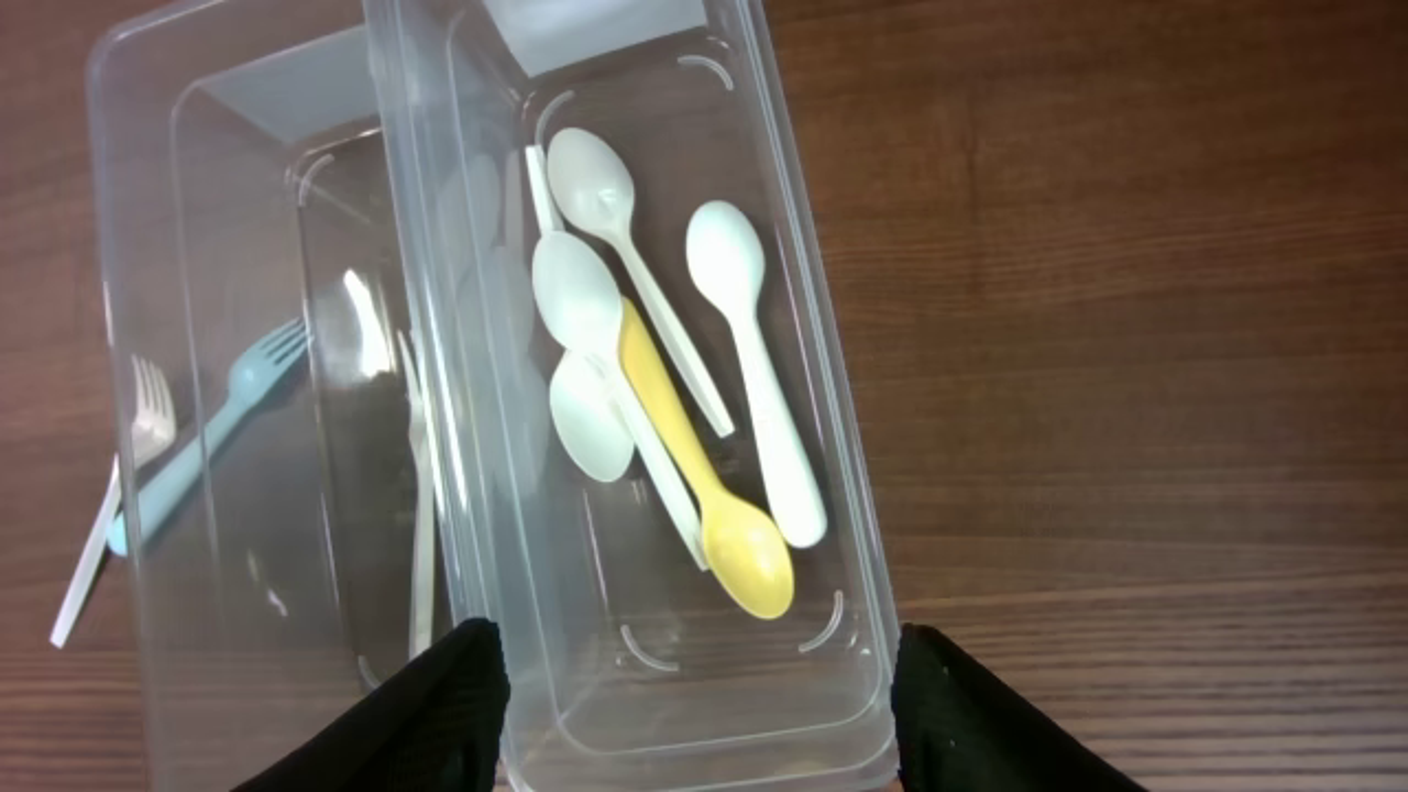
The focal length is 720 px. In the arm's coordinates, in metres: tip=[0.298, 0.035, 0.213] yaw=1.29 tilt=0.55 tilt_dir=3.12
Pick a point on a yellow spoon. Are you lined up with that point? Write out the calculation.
Yellow spoon: at (744, 548)
Spot straight below the gripper: (776, 526)
Error right in the picture: about -0.013 m
Error up in the picture: about -0.009 m
Picture right, in the arm's axes = (cos(yaw), sin(yaw)) = (cos(1.29), sin(1.29)) = (0.277, 0.961)
Picture up, in the arm's axes = (-sin(yaw), cos(yaw)) = (-0.961, 0.277)
Move = error right * picture right + error up * picture up = -0.013 * (0.277, 0.961) + (-0.009) * (-0.961, 0.277) = (0.005, -0.015) m
Target = tip + move = (0.298, 0.035) + (0.005, -0.015) = (0.303, 0.020) m
Length of the move = sqrt(0.005^2 + (-0.015)^2) = 0.016 m
Lined up (within 0.02 m)? 0.016 < 0.02, so yes
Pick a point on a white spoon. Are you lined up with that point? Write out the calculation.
White spoon: at (720, 243)
Spot straight below the gripper: (776, 526)
Error right in the picture: about -0.023 m
Error up in the picture: about 0.122 m
Picture right, in the arm's axes = (cos(yaw), sin(yaw)) = (cos(1.29), sin(1.29)) = (0.277, 0.961)
Picture up, in the arm's axes = (-sin(yaw), cos(yaw)) = (-0.961, 0.277)
Move = error right * picture right + error up * picture up = -0.023 * (0.277, 0.961) + 0.122 * (-0.961, 0.277) = (-0.124, 0.012) m
Target = tip + move = (0.298, 0.035) + (-0.124, 0.012) = (0.174, 0.047) m
Length of the move = sqrt((-0.124)^2 + 0.012^2) = 0.125 m
Lined up (within 0.02 m)? 0.125 >= 0.02, so no
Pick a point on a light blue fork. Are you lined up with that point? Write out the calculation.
Light blue fork: at (267, 361)
Spot straight below the gripper: (776, 526)
Error right in the picture: about -0.264 m
Error up in the picture: about 0.077 m
Picture right, in the arm's axes = (cos(yaw), sin(yaw)) = (cos(1.29), sin(1.29)) = (0.277, 0.961)
Picture up, in the arm's axes = (-sin(yaw), cos(yaw)) = (-0.961, 0.277)
Move = error right * picture right + error up * picture up = -0.264 * (0.277, 0.961) + 0.077 * (-0.961, 0.277) = (-0.147, -0.232) m
Target = tip + move = (0.298, 0.035) + (-0.147, -0.232) = (0.151, -0.197) m
Length of the move = sqrt((-0.147)^2 + (-0.232)^2) = 0.275 m
Lined up (within 0.02 m)? 0.275 >= 0.02, so no
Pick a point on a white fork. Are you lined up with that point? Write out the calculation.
White fork: at (155, 425)
Spot straight below the gripper: (776, 526)
Error right in the picture: about -0.330 m
Error up in the picture: about 0.044 m
Picture right, in the arm's axes = (cos(yaw), sin(yaw)) = (cos(1.29), sin(1.29)) = (0.277, 0.961)
Picture up, in the arm's axes = (-sin(yaw), cos(yaw)) = (-0.961, 0.277)
Move = error right * picture right + error up * picture up = -0.330 * (0.277, 0.961) + 0.044 * (-0.961, 0.277) = (-0.134, -0.305) m
Target = tip + move = (0.298, 0.035) + (-0.134, -0.305) = (0.164, -0.270) m
Length of the move = sqrt((-0.134)^2 + (-0.305)^2) = 0.333 m
Lined up (within 0.02 m)? 0.333 >= 0.02, so no
